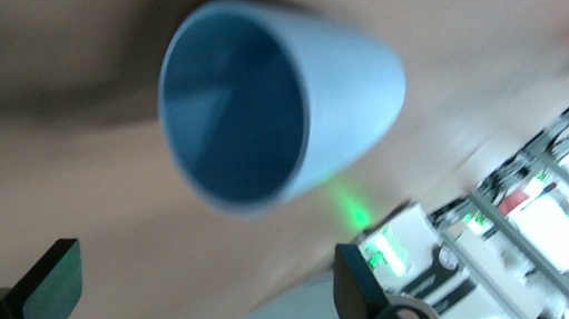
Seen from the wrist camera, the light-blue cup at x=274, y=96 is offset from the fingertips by 31 millimeters right.
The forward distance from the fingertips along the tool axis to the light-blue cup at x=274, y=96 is 65 millimeters.
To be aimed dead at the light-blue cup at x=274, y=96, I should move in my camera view up.
